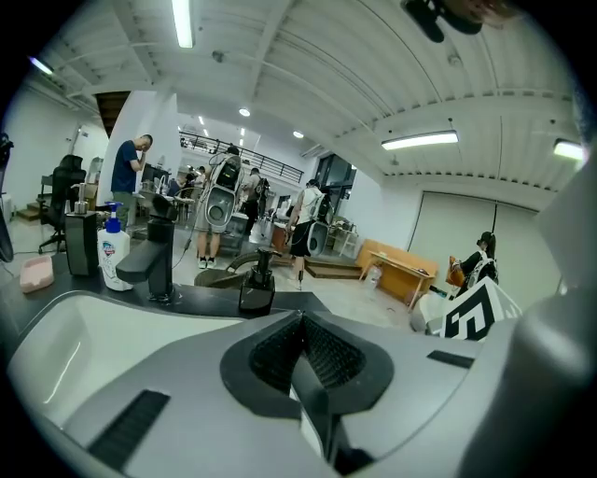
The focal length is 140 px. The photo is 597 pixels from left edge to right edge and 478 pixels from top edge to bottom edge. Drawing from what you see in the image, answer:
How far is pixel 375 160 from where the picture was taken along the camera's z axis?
2.888 meters

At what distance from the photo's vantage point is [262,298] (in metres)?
0.262

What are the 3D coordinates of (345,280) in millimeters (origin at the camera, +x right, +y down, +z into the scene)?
(959, 837, 2939)

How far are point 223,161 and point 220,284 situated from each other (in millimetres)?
1438

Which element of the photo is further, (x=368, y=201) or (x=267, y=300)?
(x=368, y=201)

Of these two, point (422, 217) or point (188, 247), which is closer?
point (188, 247)

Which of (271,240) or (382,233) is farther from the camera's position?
(382,233)

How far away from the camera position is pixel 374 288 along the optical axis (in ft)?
9.578

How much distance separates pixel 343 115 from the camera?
1.857 m

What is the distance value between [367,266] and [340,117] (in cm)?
318.7

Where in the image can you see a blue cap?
[113, 225]

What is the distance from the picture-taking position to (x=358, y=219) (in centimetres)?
416.3

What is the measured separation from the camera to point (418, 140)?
134.2cm

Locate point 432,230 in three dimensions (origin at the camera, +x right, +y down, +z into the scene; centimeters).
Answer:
(295.3, -27.2, 250.5)

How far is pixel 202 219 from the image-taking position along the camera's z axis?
1.523 meters

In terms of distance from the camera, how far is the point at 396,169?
2902mm

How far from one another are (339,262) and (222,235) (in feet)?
8.436

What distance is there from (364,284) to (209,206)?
326.1cm
